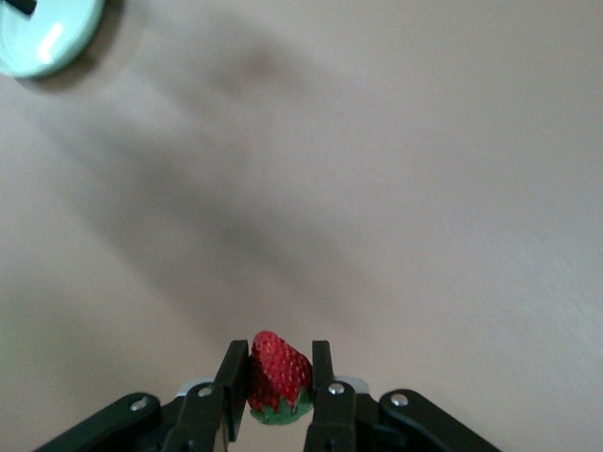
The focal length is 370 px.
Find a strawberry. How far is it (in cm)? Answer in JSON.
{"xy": [275, 378], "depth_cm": 14.5}
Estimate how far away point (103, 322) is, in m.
0.386
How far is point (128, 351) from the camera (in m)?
0.373
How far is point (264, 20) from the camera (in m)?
0.366
